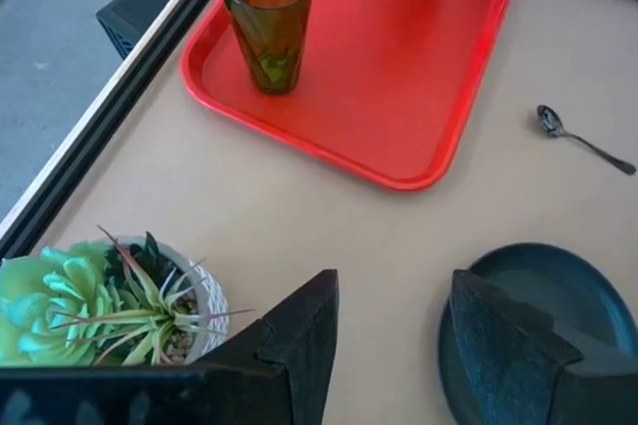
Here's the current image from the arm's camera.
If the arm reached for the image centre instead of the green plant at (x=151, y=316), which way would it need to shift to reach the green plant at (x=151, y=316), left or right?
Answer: left
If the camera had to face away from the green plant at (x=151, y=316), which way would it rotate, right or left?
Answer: right
